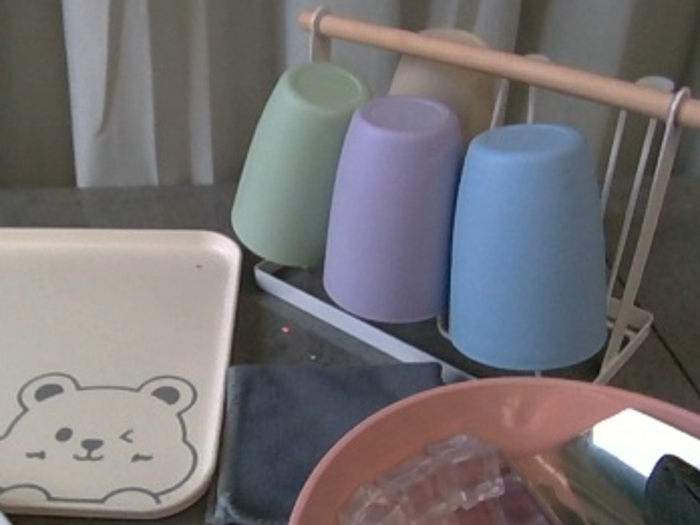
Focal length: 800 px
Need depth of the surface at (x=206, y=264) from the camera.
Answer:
578 millimeters
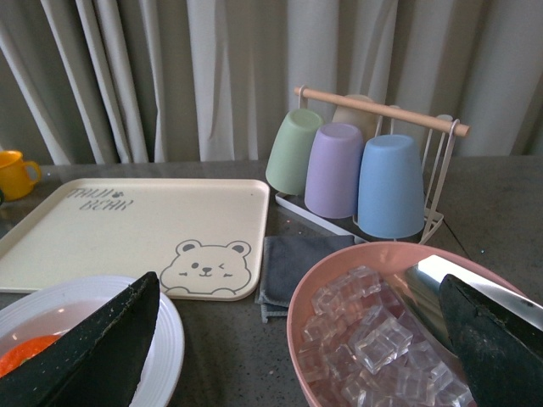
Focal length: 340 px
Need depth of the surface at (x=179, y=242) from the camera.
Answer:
476 millimeters
